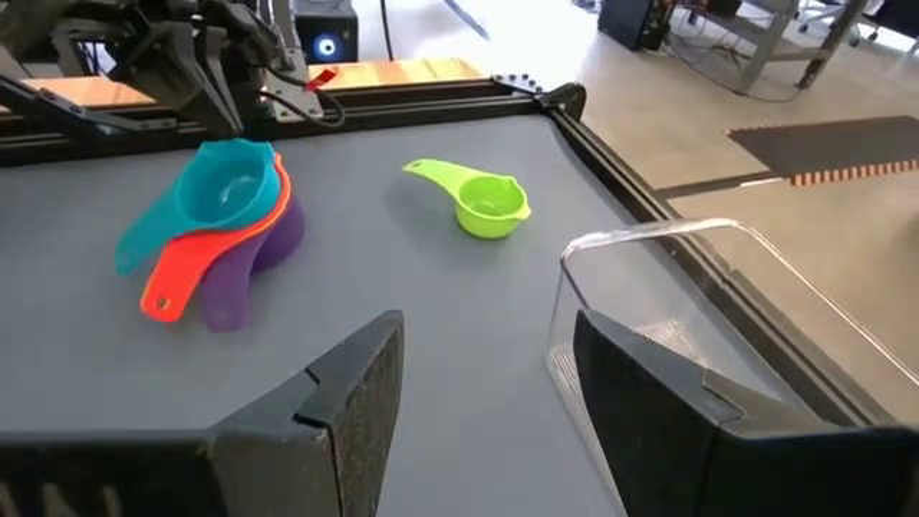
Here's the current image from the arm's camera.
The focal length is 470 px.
Must the jaws be moved left so they line up with the teal handle seen at (161,224)? Return JSON. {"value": true}
how far till the fingertips are even with the teal handle seen at (161,224)
(Unit: m) Return JSON. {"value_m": 0.223}
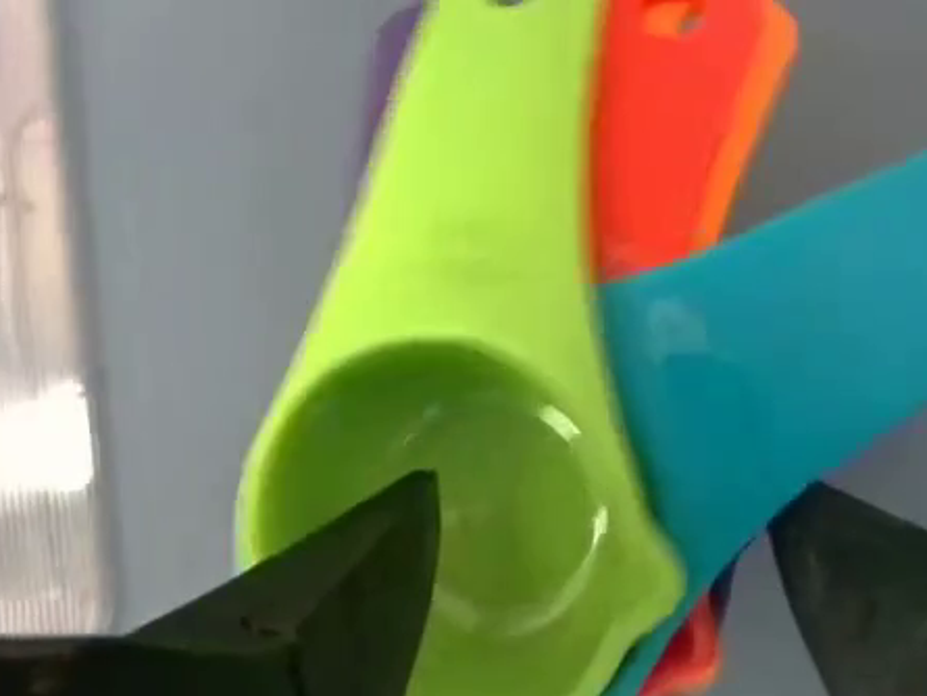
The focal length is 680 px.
Must the jaws be moved left so they line up with the teal handle seen at (796,336)? Return JSON. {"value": false}
